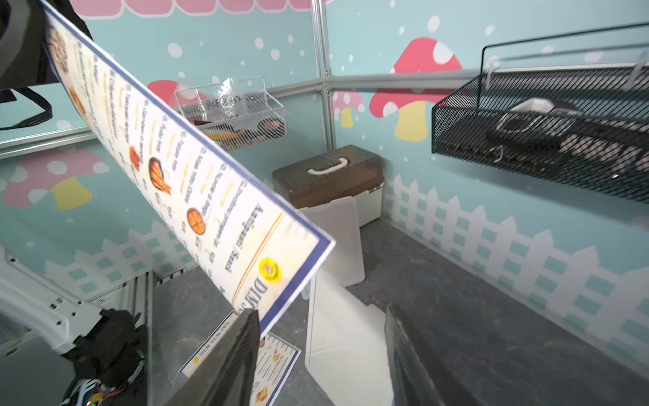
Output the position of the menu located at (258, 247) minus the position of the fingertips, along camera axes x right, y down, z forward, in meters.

(-0.035, -0.024, 0.034)

